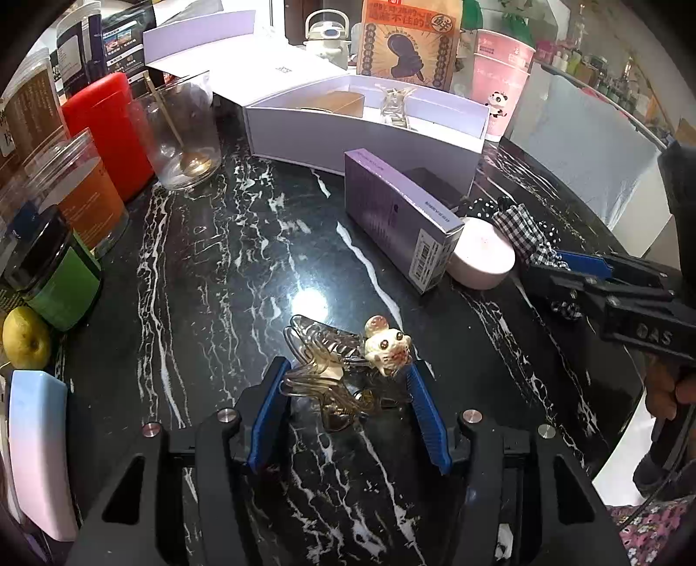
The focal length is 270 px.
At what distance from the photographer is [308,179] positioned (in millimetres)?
218

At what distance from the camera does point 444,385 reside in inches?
4.84

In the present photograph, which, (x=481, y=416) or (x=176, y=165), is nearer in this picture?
(x=481, y=416)

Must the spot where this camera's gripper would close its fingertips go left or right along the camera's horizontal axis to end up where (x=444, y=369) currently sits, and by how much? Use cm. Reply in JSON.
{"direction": "right", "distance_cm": 5.1}

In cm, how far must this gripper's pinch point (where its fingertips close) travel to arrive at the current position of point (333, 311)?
3.1

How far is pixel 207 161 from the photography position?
0.211 m

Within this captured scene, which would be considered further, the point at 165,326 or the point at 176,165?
the point at 176,165

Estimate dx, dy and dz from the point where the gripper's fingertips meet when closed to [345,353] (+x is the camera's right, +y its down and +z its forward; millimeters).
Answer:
(-1, -11, -24)

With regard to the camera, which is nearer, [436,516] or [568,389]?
[436,516]

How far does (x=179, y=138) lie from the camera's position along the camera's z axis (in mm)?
172

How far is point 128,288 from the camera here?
150 mm

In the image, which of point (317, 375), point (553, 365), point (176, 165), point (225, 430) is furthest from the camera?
point (176, 165)

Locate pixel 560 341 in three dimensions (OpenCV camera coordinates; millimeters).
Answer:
(143, 31, 135)

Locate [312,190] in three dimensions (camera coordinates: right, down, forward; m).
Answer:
(-0.029, -0.086, 0.208)

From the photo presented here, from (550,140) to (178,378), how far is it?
102.6 cm

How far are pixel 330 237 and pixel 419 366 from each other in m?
0.106

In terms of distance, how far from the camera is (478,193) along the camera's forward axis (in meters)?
0.220

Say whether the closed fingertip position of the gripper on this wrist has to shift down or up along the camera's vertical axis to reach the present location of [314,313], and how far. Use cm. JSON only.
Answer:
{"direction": "up", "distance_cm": 2.5}

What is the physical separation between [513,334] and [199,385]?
0.180m

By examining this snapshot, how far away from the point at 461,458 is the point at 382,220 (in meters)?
0.131

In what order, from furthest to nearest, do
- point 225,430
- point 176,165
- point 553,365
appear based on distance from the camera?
point 176,165 → point 553,365 → point 225,430

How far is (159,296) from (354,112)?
0.294 metres

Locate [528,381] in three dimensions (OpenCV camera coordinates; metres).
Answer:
(0.104, 0.050, 0.121)

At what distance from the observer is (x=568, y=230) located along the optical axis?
204mm

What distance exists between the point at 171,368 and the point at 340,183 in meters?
0.189

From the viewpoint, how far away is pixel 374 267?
0.163 metres

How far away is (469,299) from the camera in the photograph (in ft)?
0.499
